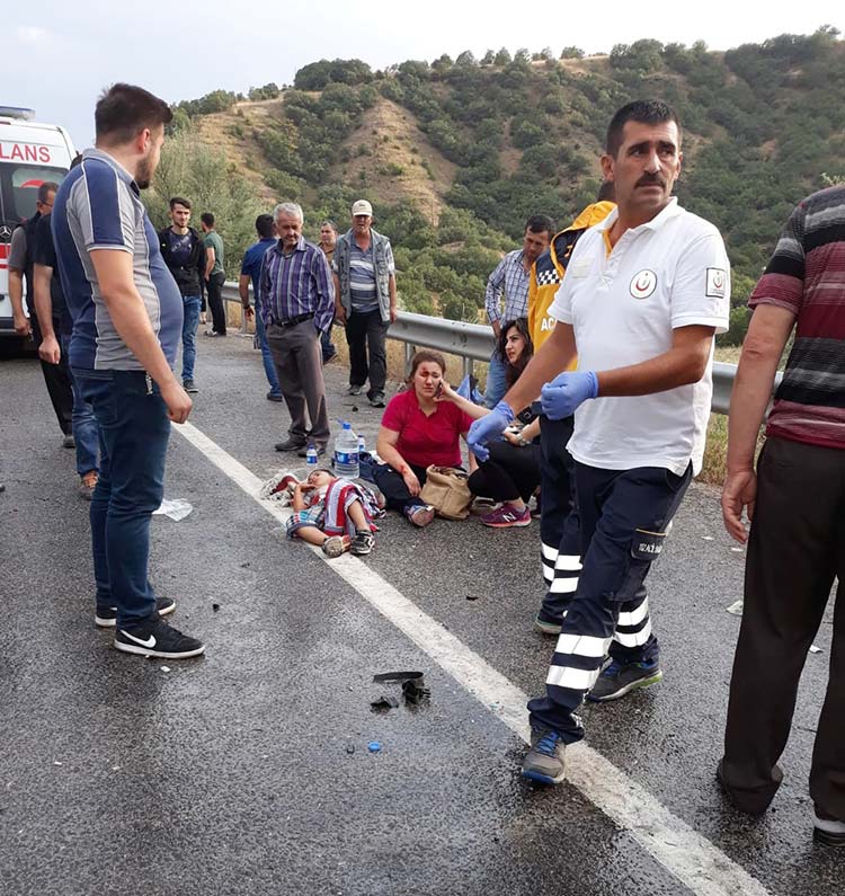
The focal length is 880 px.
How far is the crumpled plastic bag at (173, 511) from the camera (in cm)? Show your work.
Edges: (153, 512), (192, 512)
True size ≈ 24.3 cm
Size in the image = 192 − 153 = 39 px
Distance from the camera = focal length × true size / size in the image = 880 × 24.3 / 39 = 548.3 cm
